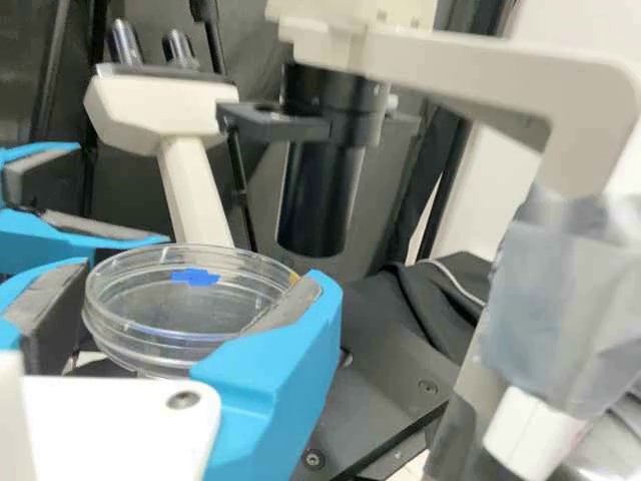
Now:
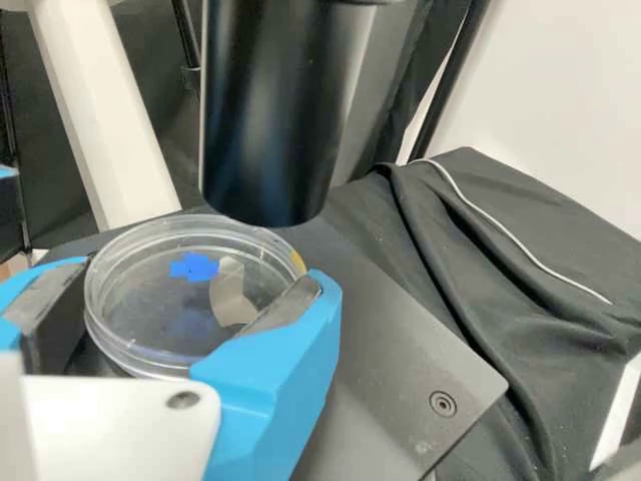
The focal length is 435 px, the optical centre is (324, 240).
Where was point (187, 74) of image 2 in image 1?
[235, 196]
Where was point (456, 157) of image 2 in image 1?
[455, 260]
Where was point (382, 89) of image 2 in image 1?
[387, 205]
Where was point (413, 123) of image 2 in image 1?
[416, 233]
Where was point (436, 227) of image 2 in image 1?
[439, 316]
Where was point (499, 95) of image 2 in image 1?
[486, 208]
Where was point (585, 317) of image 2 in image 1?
hidden
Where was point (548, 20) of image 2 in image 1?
[517, 149]
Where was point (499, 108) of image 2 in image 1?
[487, 218]
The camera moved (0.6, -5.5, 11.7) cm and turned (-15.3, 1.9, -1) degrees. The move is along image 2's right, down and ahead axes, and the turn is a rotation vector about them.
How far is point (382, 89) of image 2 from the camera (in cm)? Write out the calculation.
In image 1: (387, 205)
Lens distortion: small
Without the rotation = (387, 205) rotated by (15.3, -1.9, 1) degrees = (377, 84)
Disparity in x = 377 - 382 = -5 px, too small to triangulate
Depth: about 93.0 cm
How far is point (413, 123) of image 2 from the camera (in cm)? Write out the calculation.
In image 1: (416, 233)
Lens distortion: small
Without the rotation = (416, 233) rotated by (15.3, -1.9, 1) degrees = (406, 115)
Disparity in y = 115 - 123 = -8 px, too small to triangulate
Depth: about 103.9 cm
